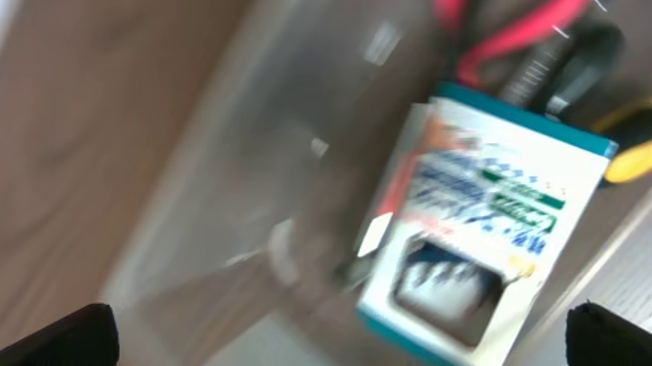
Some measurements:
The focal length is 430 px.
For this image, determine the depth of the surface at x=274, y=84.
About 0.281 m
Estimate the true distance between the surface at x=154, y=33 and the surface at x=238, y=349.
About 0.231 m
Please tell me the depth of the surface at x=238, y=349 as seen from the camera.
About 0.301 m
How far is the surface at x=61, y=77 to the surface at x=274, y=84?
About 0.190 m
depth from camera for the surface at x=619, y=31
About 0.200 m
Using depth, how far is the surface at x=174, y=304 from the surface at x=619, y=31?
About 0.324 m
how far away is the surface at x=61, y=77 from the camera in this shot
About 0.351 m
